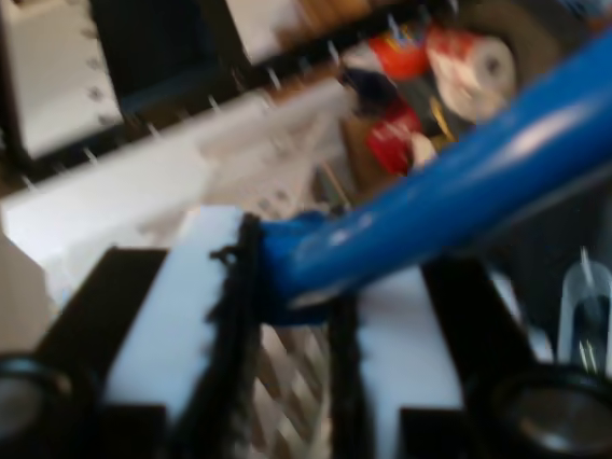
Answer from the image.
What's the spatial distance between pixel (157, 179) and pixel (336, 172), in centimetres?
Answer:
101
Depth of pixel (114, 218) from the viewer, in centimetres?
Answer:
365
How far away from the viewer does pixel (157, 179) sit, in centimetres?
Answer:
358
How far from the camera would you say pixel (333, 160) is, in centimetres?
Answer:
376
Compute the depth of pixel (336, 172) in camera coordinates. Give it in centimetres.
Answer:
381
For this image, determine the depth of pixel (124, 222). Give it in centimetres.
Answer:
367
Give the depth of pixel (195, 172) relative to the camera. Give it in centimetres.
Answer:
363
